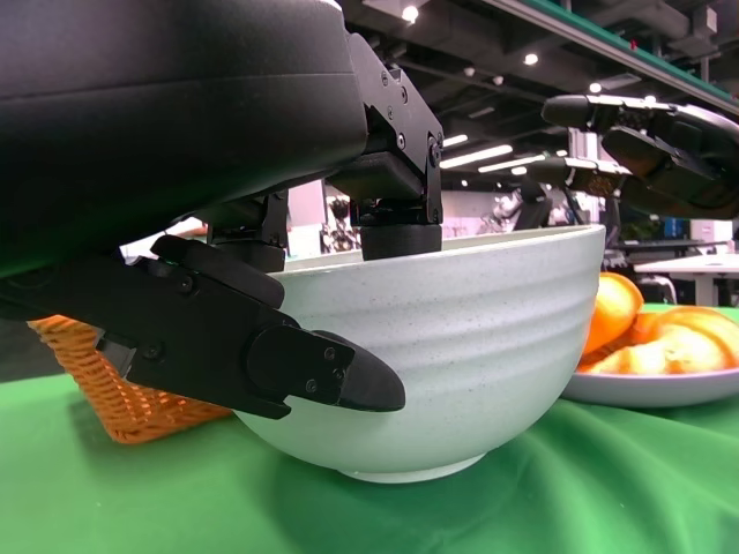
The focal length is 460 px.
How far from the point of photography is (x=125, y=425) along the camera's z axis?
0.258 meters

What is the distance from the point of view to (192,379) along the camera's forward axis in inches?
3.80

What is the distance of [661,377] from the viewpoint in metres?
0.251

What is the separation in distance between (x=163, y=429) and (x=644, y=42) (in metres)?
6.595

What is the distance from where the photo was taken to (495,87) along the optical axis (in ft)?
18.139

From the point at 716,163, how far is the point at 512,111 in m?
6.342

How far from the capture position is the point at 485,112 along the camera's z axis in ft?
19.528

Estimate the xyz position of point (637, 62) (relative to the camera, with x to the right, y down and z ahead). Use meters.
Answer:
(2.970, -2.450, 5.080)

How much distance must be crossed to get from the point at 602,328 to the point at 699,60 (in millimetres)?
7344

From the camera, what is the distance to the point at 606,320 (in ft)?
1.055

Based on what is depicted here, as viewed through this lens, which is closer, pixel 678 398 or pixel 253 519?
pixel 253 519

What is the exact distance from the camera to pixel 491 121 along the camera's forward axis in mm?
6049

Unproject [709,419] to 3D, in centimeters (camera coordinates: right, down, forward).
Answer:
(18.5, 7.9, 24.8)

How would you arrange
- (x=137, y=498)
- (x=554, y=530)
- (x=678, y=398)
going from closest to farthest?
(x=554, y=530)
(x=137, y=498)
(x=678, y=398)

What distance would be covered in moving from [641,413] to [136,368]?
27.5 cm

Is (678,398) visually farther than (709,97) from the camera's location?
No

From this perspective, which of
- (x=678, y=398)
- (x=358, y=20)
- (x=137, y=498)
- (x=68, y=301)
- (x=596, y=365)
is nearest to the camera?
(x=68, y=301)

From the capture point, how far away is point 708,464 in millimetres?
201

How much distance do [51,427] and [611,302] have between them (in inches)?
15.98

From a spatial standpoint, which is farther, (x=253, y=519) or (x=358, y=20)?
(x=358, y=20)

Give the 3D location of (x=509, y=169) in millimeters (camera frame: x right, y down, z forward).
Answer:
(1724, -1416, 5862)

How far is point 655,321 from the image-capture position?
317 millimetres

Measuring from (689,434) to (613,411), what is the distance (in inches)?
1.59
